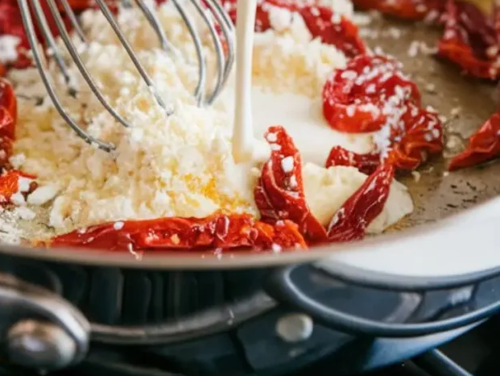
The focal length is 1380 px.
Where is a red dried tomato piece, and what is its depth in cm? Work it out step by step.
Pixel: (188, 234)
Edges: (44, 244), (299, 234)
Apparent span = √((299 - 44)² + (244 - 234)²) = 255 px
True span ≈ 7.2 cm
Depth = focal length × true span / apparent span = 1380 × 7.2 / 255 = 39.0 cm
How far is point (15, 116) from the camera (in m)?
0.46
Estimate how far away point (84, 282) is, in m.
0.33
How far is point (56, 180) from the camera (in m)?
0.44
